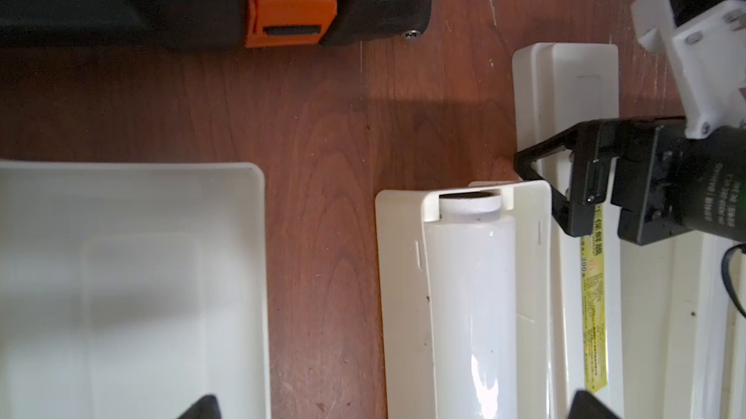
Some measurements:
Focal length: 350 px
What lateral offset separates the orange latch from the gripper's fingertips?
[A] 44mm to the left [B] 44mm to the right
[A] 44mm to the left
how much further forward from the fingertips to the orange latch
[A] 188mm [B] 263mm [C] 95mm [D] 134mm
[C] 95mm
Using the camera on the wrist, should the hand be nudged up or down to point right at the orange latch?
[A] up [B] down
[A] up
